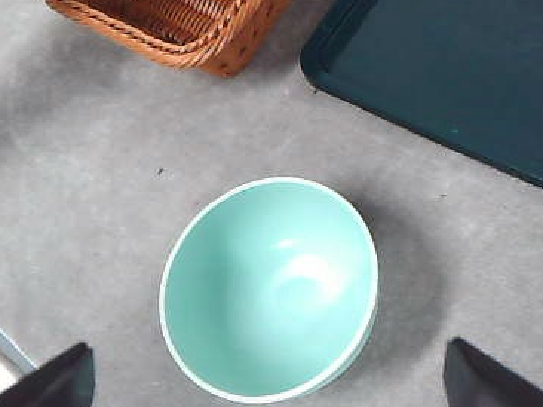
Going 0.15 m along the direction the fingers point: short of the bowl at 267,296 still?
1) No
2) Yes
2
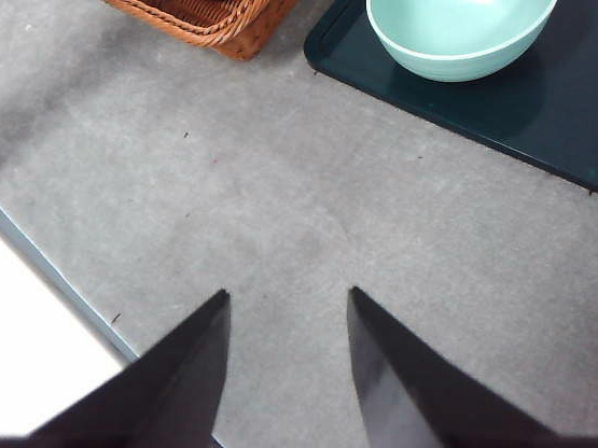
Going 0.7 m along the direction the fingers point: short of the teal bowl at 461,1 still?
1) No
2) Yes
1
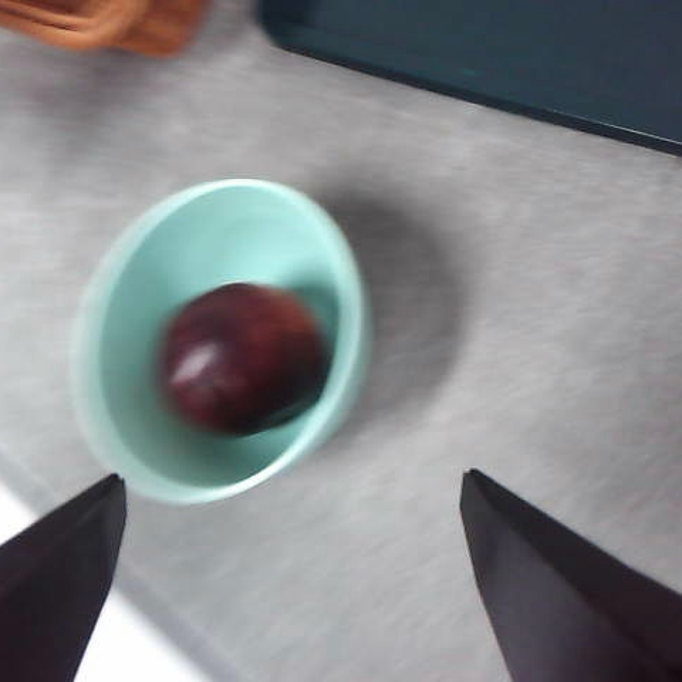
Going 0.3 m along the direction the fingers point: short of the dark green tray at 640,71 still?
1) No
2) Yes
1
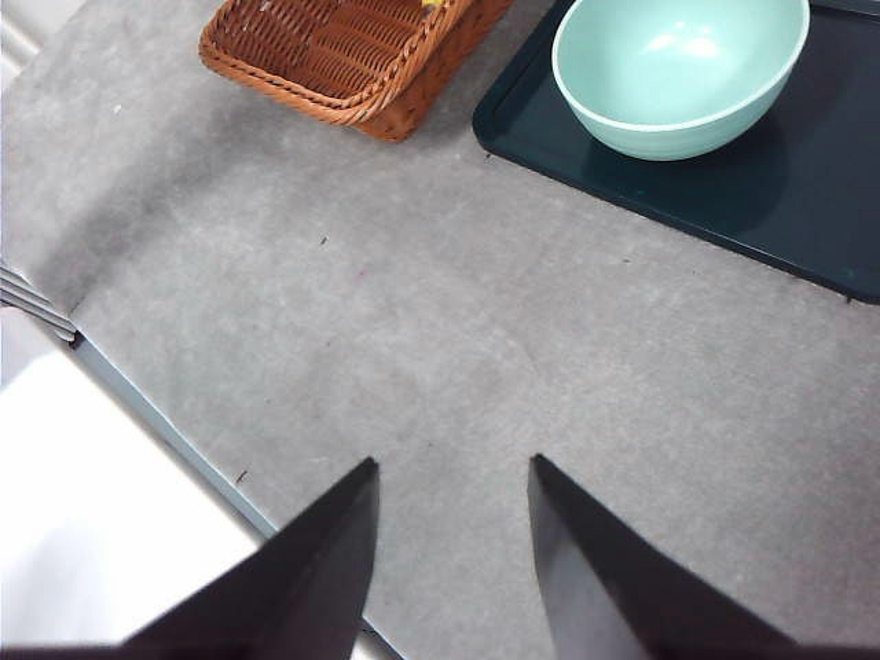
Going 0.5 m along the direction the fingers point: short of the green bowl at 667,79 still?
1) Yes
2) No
2
